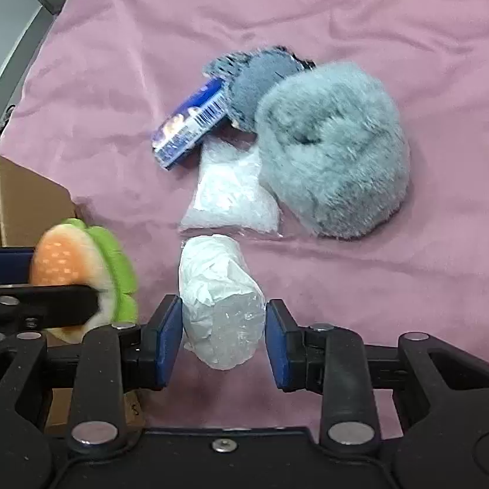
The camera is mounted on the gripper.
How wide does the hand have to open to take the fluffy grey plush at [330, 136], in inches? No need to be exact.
3
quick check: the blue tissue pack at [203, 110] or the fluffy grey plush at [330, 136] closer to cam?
fluffy grey plush
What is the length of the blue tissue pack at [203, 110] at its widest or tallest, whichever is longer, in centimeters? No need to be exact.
6
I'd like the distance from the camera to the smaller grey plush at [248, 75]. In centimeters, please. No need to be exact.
28
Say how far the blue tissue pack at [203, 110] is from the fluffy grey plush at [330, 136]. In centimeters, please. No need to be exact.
11
